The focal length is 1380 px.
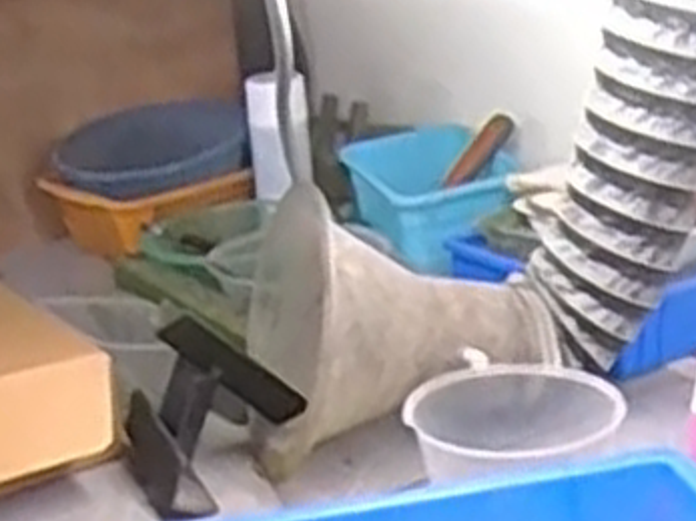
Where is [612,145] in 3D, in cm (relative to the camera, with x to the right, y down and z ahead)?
(19.0, -8.3, 100.4)

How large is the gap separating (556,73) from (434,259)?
0.759 feet

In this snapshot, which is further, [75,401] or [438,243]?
[438,243]

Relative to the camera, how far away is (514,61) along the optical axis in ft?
4.657

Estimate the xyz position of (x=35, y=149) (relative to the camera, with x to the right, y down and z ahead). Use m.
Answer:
(-0.365, -0.130, 1.592)

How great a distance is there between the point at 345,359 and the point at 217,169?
588 mm

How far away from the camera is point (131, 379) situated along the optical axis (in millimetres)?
1091

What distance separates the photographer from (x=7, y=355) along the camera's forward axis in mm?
1067

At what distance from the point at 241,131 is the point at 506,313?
552mm

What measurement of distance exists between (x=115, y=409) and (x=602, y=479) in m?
0.400

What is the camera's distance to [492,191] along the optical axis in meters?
1.321

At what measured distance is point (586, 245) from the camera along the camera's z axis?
101.1 centimetres

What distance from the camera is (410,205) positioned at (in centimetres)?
132.3

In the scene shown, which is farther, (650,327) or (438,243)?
(438,243)

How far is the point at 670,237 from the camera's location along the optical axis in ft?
3.351

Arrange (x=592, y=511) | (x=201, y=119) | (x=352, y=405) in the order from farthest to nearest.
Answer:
(x=201, y=119) → (x=352, y=405) → (x=592, y=511)

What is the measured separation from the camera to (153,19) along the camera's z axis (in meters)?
1.657

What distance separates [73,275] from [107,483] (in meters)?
0.718

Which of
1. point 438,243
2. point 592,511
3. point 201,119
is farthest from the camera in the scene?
point 201,119

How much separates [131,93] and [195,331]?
2.394 ft

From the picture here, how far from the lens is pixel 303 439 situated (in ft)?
3.172

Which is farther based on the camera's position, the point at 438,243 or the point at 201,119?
the point at 201,119

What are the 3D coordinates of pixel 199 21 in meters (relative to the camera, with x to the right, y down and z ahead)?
(-0.186, -0.300, 1.720)
